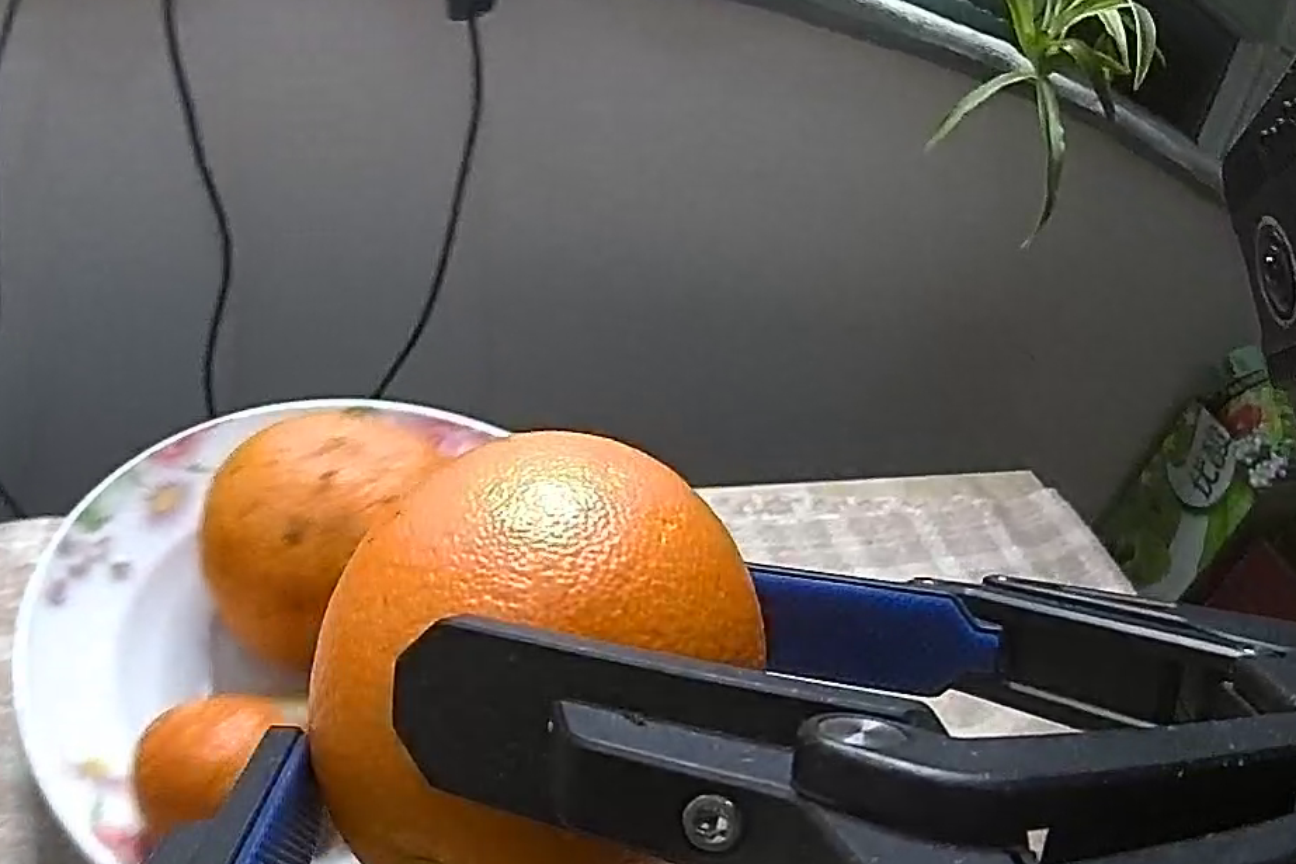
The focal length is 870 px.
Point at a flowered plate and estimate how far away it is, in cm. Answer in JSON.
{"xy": [120, 632], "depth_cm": 20.3}
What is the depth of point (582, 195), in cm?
37.1
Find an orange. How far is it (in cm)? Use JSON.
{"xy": [299, 492], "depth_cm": 19.4}
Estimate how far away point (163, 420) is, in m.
0.387
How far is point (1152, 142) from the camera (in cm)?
41.0
